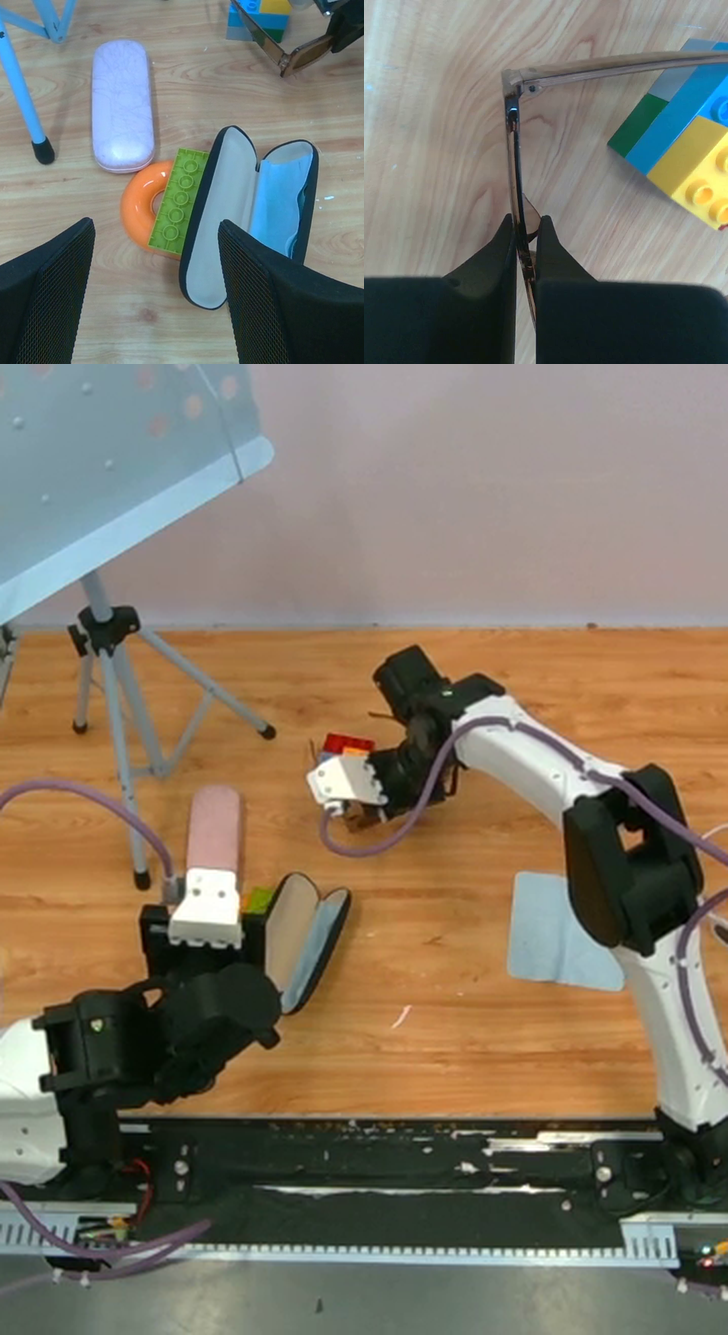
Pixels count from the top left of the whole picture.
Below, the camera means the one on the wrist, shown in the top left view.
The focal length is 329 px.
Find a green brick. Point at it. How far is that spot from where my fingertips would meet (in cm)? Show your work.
Where the fingertips would meet: at (153, 226), depth ~ 14.9 cm
Green brick: at (179, 201), depth ~ 29.1 cm
Ahead = object depth - fingertip depth = 29.1 - 14.9 = 14.2 cm
Right of the fingertips ~ 2.2 cm
Down from the fingertips ~ -0.4 cm
Total distance = sqrt(ahead**2 + right**2 + down**2) = sqrt(14.2**2 + 2.2**2 + (-0.4)**2) = 14.4 cm
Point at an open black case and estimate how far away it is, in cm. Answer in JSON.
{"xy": [241, 209], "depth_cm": 28.6}
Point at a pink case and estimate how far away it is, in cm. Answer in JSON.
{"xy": [123, 106], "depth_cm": 32.3}
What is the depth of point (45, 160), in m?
0.342
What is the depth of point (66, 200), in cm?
33.2
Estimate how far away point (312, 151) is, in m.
0.267
